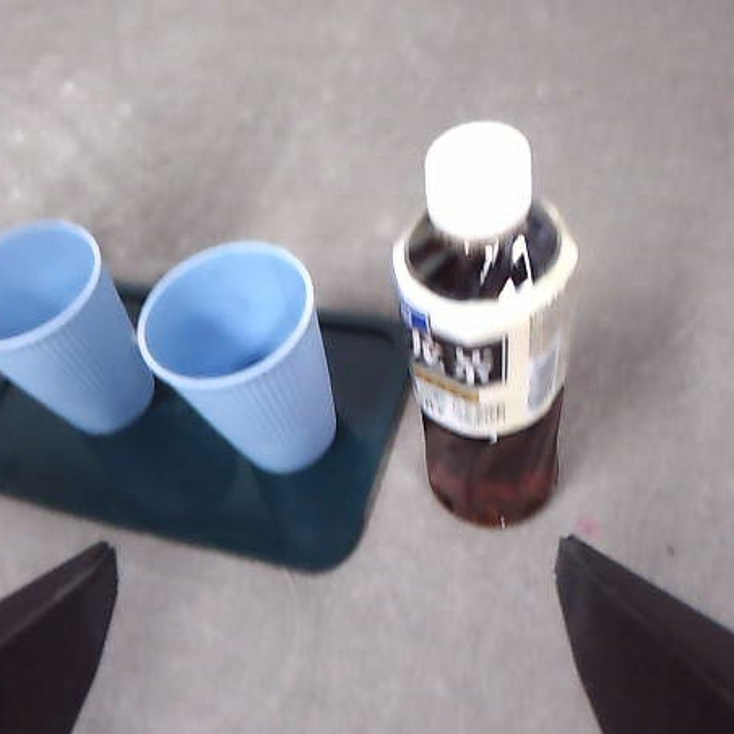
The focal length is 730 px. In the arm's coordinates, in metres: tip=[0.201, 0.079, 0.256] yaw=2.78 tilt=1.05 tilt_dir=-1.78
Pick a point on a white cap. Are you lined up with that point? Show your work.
White cap: at (479, 161)
Going straight down, the gripper lands: below the image
Error right in the image ≈ 0.036 m
Error up in the image ≈ 0.130 m
Image right, in the arm's axes = (cos(yaw), sin(yaw)) = (cos(2.78), sin(2.78)) = (-0.935, 0.354)
Image up, in the arm's axes = (-sin(yaw), cos(yaw)) = (-0.354, -0.935)
Move = error right × image right + error up × image up = 0.036 × (-0.935, 0.354) + 0.130 × (-0.354, -0.935) = (-0.080, -0.109) m
Goal = tip + move = (0.201, 0.079) + (-0.080, -0.109) = (0.121, -0.030) m
Length of the move = √((-0.080)² + (-0.109)²) = 0.135 m
Lined up (within 0.02 m)? 0.135 ≥ 0.02, so no
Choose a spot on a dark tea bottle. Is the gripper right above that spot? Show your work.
Dark tea bottle: at (483, 267)
Going straight down, the gripper lands: below the image
Error right in the image ≈ 0.034 m
Error up in the image ≈ 0.114 m
Image right, in the arm's axes = (cos(yaw), sin(yaw)) = (cos(2.78), sin(2.78)) = (-0.935, 0.354)
Image up, in the arm's axes = (-sin(yaw), cos(yaw)) = (-0.354, -0.935)
Move = error right × image right + error up × image up = 0.034 × (-0.935, 0.354) + 0.114 × (-0.354, -0.935) = (-0.072, -0.095) m
Goal = tip + move = (0.201, 0.079) + (-0.072, -0.095) = (0.129, -0.016) m
Length of the move = √((-0.072)² + (-0.095)²) = 0.119 m
Lined up (within 0.02 m)? 0.119 ≥ 0.02, so no
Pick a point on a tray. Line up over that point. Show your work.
Tray: at (166, 478)
Going straight down, the gripper lands: below the image
Error right in the image ≈ -0.154 m
Error up in the image ≈ 0.161 m
Image right, in the arm's axes = (cos(yaw), sin(yaw)) = (cos(2.78), sin(2.78)) = (-0.935, 0.354)
Image up, in the arm's axes = (-sin(yaw), cos(yaw)) = (-0.354, -0.935)
Move = error right × image right + error up × image up = -0.154 × (-0.935, 0.354) + 0.161 × (-0.354, -0.935) = (0.087, -0.205) m
Goal = tip + move = (0.201, 0.079) + (0.087, -0.205) = (0.288, -0.126) m
Length of the move = √(0.087² + (-0.205)²) = 0.223 m
Lined up to begin with (within 0.02 m)? 0.223 ≥ 0.02, so no
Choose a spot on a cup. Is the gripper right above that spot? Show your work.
Cup: at (33, 301)
Going straight down, the gripper lands: below the image
Error right in the image ≈ -0.213 m
Error up in the image ≈ 0.240 m
Image right, in the arm's axes = (cos(yaw), sin(yaw)) = (cos(2.78), sin(2.78)) = (-0.935, 0.354)
Image up, in the arm's axes = (-sin(yaw), cos(yaw)) = (-0.354, -0.935)
Move = error right × image right + error up × image up = -0.213 × (-0.935, 0.354) + 0.240 × (-0.354, -0.935) = (0.114, -0.300) m
Goal = tip + move = (0.201, 0.079) + (0.114, -0.300) = (0.315, -0.221) m
Length of the move = √(0.114² + (-0.300)²) = 0.321 m
Lined up (within 0.02 m)? 0.321 ≥ 0.02, so no
